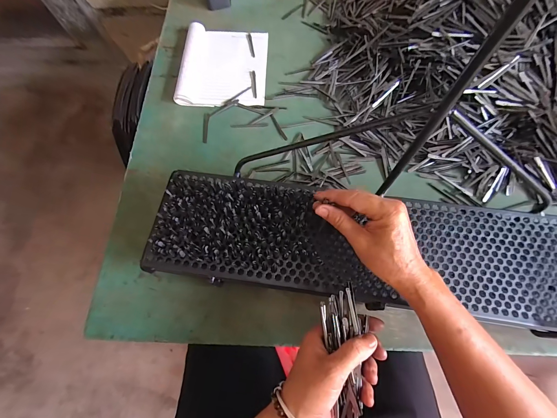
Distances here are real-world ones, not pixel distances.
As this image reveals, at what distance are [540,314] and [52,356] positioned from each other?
130.5 centimetres

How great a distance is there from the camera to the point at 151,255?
1.118 feet

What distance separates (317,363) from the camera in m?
0.26

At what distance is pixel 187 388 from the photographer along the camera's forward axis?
41.6 cm

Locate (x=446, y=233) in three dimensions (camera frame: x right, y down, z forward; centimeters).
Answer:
(22.1, 3.2, 34.7)

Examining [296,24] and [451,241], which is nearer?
[451,241]

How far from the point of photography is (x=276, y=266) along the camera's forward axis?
0.33 metres

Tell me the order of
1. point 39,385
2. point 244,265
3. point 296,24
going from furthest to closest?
point 39,385
point 296,24
point 244,265

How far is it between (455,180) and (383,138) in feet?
0.45

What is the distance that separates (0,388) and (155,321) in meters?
1.00

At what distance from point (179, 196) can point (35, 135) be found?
1371mm

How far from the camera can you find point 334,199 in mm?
287

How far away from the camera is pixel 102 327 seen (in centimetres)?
37.0

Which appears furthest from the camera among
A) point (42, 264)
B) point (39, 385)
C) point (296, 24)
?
point (42, 264)

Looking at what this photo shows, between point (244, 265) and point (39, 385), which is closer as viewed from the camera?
point (244, 265)

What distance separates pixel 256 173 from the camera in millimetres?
449

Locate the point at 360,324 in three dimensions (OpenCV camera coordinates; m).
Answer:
(0.088, 0.125, 0.284)

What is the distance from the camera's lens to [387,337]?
0.36 meters

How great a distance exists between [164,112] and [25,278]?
102.9cm

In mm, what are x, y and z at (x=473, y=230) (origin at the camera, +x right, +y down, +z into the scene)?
(259, 29, 350)

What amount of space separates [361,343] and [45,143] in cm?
158.6

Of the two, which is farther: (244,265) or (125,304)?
(125,304)

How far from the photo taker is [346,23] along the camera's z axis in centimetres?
56.2
